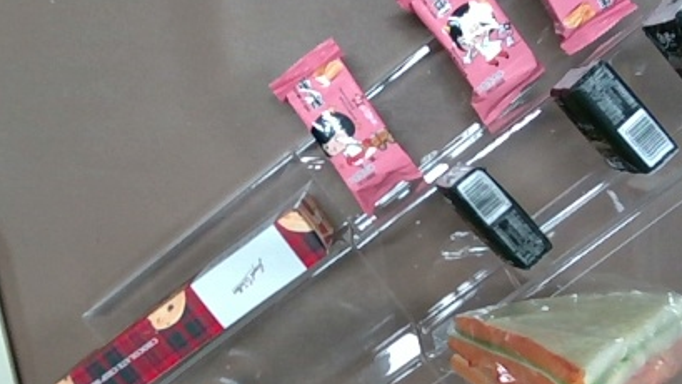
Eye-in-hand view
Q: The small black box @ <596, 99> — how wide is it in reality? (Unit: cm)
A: 3.9 centimetres.
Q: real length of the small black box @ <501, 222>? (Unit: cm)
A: 7.7 centimetres.
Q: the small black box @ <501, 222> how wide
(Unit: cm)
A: 2.9 centimetres.
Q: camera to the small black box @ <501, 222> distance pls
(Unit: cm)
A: 40.3 centimetres.
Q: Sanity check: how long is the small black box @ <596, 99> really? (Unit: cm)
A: 8.0 centimetres.
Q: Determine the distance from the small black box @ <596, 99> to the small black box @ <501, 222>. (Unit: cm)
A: 9.3 centimetres.
